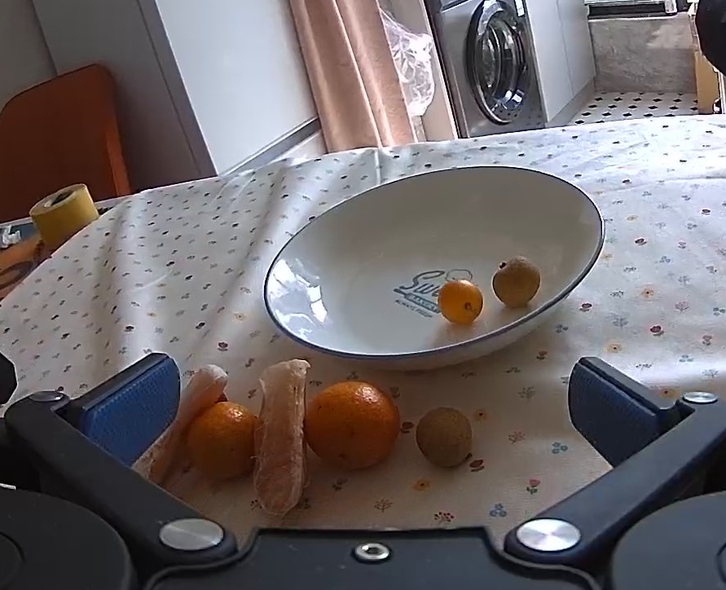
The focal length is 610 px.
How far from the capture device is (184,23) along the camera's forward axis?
3.439 ft

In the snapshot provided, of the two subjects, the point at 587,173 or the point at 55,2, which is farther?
the point at 55,2

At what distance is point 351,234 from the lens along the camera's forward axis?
0.43 meters

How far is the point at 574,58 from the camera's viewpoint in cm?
240.9

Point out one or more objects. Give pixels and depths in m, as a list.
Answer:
- brown longan (444,436): 0.259 m
- white plate (354,247): 0.423 m
- brownish round fruit (515,281): 0.330 m
- yellow tape roll (65,214): 0.642 m
- small orange fruit (460,301): 0.332 m

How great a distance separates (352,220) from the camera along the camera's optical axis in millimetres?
431

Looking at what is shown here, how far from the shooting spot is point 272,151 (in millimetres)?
1275

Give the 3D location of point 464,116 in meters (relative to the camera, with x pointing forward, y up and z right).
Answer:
(1.802, 0.545, 0.316)

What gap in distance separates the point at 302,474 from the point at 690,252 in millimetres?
259

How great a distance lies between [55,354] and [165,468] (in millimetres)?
220

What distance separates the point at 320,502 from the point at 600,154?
1.237ft

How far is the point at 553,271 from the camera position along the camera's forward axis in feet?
1.13

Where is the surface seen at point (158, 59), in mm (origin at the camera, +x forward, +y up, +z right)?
(1070, 449, -402)

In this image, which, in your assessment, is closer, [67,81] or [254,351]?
[254,351]

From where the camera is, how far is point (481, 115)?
187.1cm

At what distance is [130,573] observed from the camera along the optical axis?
0.173 ft

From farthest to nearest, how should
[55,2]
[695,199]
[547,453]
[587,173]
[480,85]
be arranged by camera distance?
[480,85], [55,2], [587,173], [695,199], [547,453]

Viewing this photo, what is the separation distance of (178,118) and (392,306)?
92.0cm
